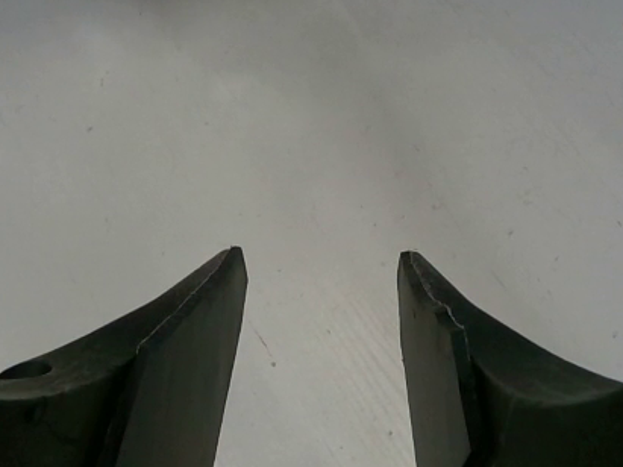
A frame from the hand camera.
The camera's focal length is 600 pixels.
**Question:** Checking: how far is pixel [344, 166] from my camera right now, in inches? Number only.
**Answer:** 14.3

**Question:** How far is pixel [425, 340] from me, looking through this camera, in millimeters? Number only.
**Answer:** 103

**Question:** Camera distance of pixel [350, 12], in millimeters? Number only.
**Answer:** 396

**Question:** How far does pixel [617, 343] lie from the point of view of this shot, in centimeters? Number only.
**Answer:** 33.0

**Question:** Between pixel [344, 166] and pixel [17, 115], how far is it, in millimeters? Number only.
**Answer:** 207

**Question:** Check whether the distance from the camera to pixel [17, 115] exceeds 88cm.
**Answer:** No

